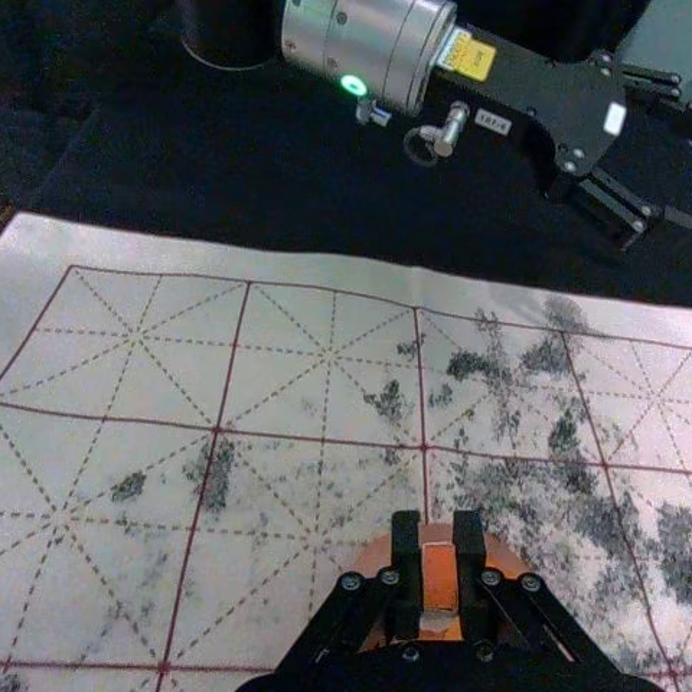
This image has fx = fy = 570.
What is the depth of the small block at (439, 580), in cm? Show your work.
Actual size ≈ 1.7 cm
Edge pixels: (439, 541), (439, 610)
Apparent size = 610 - 541 = 69 px
Depth = focal length · actual size / apparent size = 570 · 1.7 / 69 = 14.0 cm
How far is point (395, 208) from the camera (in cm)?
41.7
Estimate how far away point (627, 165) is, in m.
0.565
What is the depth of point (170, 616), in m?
0.207
